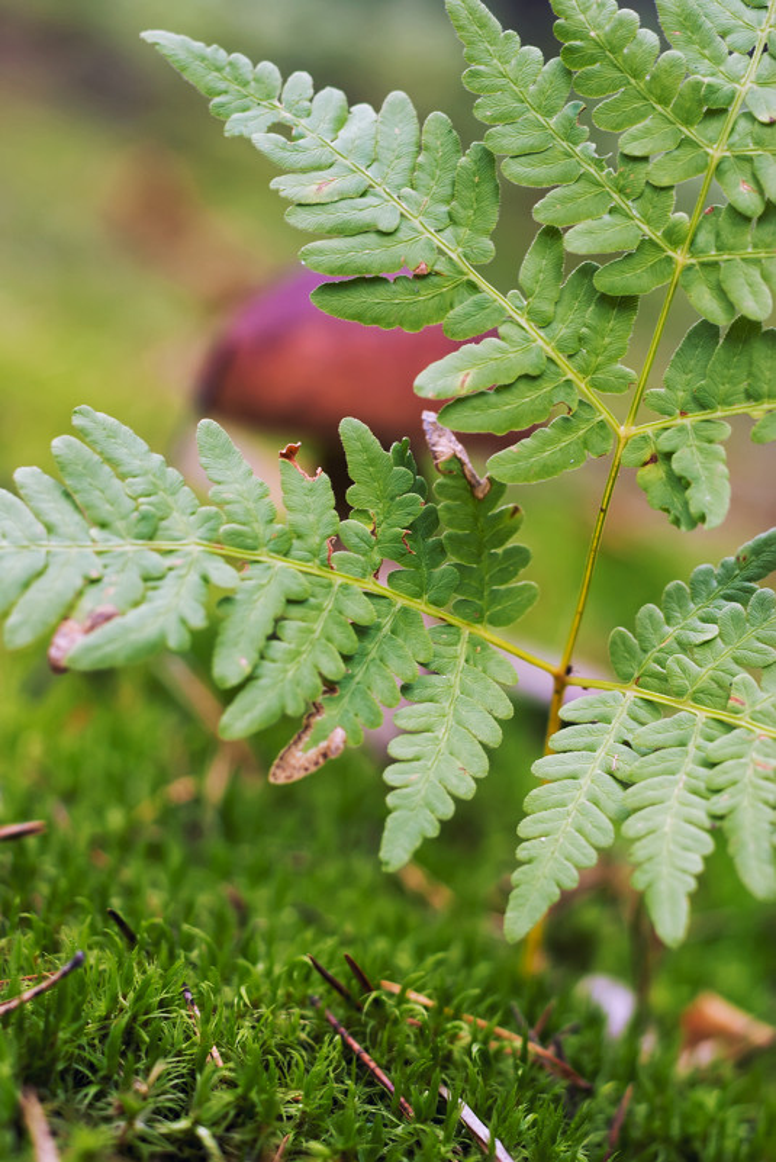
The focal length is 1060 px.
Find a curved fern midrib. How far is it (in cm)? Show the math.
Location: (453, 258)
Edge pixels: (232, 81), (618, 424)
Span in pixels = √((618 − 232)² + (424 − 81)²) = 516 px
Real span ≈ 8.5 cm
Distance = focal length × real span / span in pixels = 1060 × 8.5 / 516 = 17.5 cm
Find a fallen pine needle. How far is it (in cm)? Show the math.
Location: (498, 1036)
Edge pixels: (380, 981), (592, 1087)
Span in pixels = √((592 − 380)² + (1087 − 981)²) = 237 px
Real span ≈ 4.5 cm
Distance = focal length × real span / span in pixels = 1060 × 4.5 / 237 = 20.1 cm
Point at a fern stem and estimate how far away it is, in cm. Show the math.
Location: (327, 575)
Edge pixels: (0, 544), (553, 666)
Span in pixels = √((553 − 0)² + (666 − 544)²) = 566 px
Real span ≈ 9.4 cm
Distance = focal length × real span / span in pixels = 1060 × 9.4 / 566 = 17.6 cm
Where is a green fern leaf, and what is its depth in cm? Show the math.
Location: (575, 801)
Edge pixels: (514, 937), (621, 694)
Span in pixels = √((621 − 514)² + (937 − 694)²) = 266 px
Real span ≈ 4.1 cm
Distance = focal length × real span / span in pixels = 1060 × 4.1 / 266 = 16.3 cm
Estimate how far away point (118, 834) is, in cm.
25.7
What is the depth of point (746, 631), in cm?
17.3
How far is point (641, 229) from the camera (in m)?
0.172
